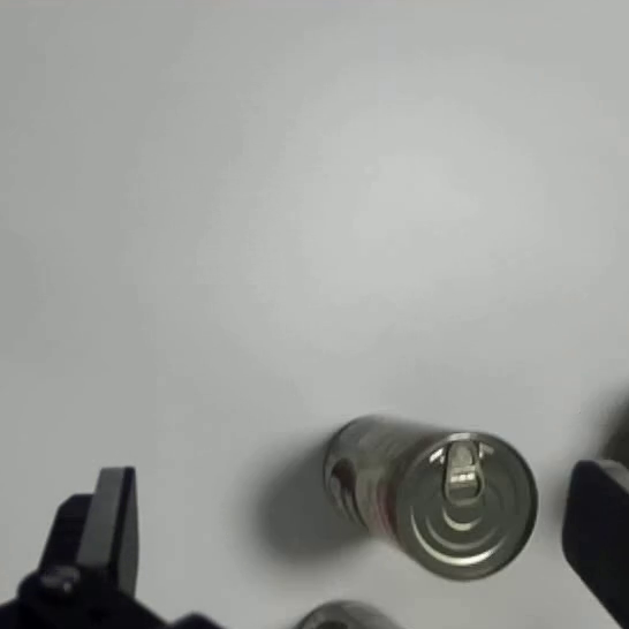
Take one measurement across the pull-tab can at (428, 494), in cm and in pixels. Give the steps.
Real size ~ 6.6 cm
Edge pixels: (417, 562), (440, 428)
Size in the image = sqrt((440 - 417)**2 + (562 - 428)**2) = 136 px
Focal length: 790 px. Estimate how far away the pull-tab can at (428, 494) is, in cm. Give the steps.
Distance = focal length * real size / size in the image = 790 * 6.6 / 136 = 38.3 cm
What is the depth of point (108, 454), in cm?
45.6
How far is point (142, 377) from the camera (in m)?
0.46
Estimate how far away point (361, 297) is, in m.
0.48
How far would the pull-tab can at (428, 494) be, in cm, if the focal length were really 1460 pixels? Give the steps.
Distance = focal length * real size / size in the image = 1460 * 6.6 / 136 = 70.9 cm
